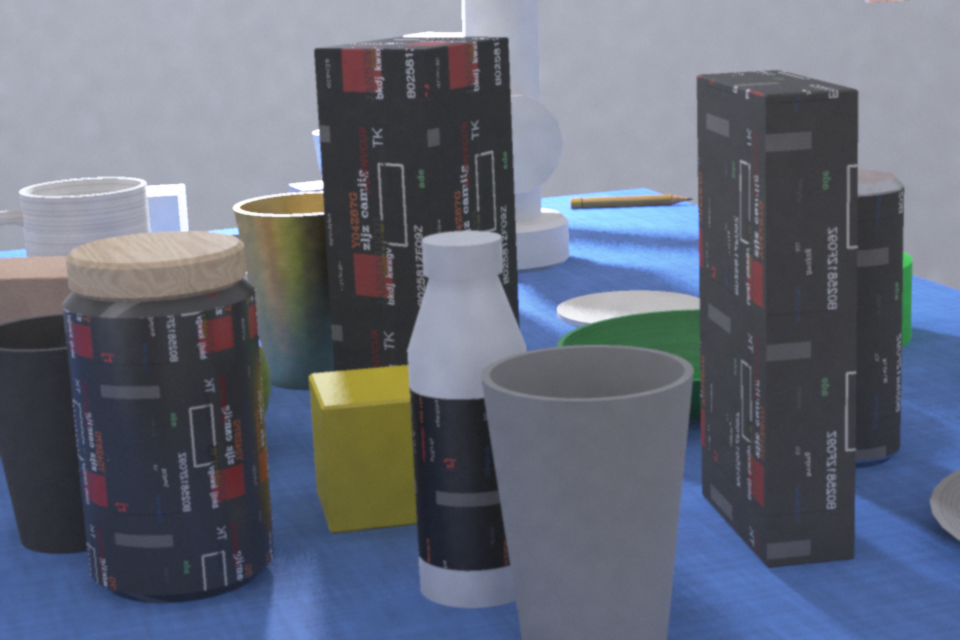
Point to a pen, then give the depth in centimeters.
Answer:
[626, 201], 151.3 centimeters

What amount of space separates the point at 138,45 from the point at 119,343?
11.173 feet

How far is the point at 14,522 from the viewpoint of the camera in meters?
0.773

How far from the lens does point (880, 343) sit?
78.1 cm

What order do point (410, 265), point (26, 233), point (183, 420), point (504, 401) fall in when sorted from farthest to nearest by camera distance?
point (26, 233)
point (410, 265)
point (183, 420)
point (504, 401)

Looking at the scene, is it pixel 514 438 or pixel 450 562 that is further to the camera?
pixel 450 562

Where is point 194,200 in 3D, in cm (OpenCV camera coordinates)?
(-67.2, -28.1, 402.2)

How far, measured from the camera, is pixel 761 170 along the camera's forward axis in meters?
0.649

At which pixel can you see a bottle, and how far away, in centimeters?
(457,420), 63.8 centimeters

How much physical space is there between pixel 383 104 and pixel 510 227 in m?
0.100

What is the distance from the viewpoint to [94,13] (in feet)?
12.782

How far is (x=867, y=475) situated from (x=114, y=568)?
1.125 feet

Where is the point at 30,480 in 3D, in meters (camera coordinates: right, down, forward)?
(-0.190, 0.068, 0.721)

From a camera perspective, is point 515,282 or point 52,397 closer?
point 52,397

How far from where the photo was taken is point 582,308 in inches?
44.19

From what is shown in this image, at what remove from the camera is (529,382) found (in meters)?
0.623

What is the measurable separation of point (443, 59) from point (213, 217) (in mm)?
3283

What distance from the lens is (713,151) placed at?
0.709 meters

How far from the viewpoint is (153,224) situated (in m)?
1.358
